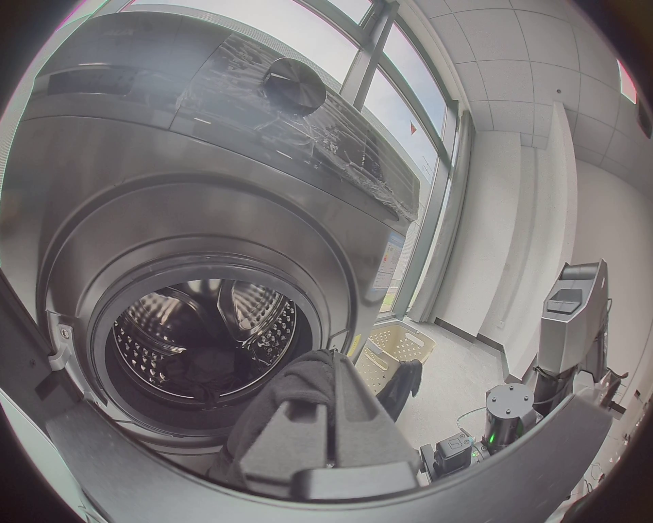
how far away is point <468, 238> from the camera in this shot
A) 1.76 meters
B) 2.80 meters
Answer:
A)
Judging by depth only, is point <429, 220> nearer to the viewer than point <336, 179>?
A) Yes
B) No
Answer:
B)
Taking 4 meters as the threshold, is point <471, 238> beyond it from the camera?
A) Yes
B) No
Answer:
B)
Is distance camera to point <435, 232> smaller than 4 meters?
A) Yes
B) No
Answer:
A)
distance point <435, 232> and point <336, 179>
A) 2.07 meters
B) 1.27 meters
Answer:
A)
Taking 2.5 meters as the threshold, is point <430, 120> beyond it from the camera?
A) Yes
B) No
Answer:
B)
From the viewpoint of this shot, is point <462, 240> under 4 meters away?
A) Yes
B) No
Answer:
A)
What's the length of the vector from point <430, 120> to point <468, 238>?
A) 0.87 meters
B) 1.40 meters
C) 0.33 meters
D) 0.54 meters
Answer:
B)
